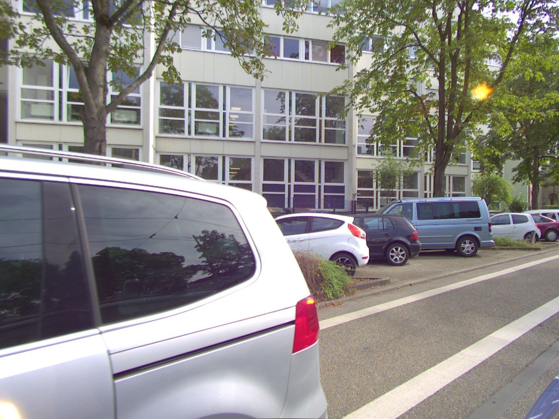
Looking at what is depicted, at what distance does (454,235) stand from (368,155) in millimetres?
13974

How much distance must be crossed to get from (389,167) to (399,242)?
1271 centimetres

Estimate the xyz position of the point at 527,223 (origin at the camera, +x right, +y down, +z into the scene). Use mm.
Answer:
(11420, 622, 15555)

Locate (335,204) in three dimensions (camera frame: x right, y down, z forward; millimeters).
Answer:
(3338, -291, 20126)

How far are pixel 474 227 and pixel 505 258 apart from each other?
4.27ft

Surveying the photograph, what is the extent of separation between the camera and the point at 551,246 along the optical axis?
1361 cm

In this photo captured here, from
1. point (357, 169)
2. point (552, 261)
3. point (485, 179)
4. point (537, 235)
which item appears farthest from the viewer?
point (485, 179)

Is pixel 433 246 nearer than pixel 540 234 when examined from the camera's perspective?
Yes

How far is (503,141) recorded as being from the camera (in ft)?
68.0

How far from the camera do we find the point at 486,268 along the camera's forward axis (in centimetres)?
904

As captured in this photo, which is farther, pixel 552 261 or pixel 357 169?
pixel 357 169

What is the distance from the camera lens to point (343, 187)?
66.2 ft

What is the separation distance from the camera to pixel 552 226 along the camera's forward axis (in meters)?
17.2

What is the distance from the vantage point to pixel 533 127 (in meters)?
19.4

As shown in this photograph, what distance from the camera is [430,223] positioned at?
11.5m

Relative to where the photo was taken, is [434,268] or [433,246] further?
[433,246]

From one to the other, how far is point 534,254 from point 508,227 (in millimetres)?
4251

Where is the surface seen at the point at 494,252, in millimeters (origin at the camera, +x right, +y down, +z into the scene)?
(7659, 1460, 12072)

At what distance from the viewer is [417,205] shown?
461 inches

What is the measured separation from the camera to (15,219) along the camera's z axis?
1078 millimetres

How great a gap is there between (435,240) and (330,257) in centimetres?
560

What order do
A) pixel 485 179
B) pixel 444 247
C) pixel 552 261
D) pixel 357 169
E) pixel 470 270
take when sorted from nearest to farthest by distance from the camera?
pixel 470 270, pixel 552 261, pixel 444 247, pixel 357 169, pixel 485 179

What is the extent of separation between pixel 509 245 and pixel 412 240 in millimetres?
6443
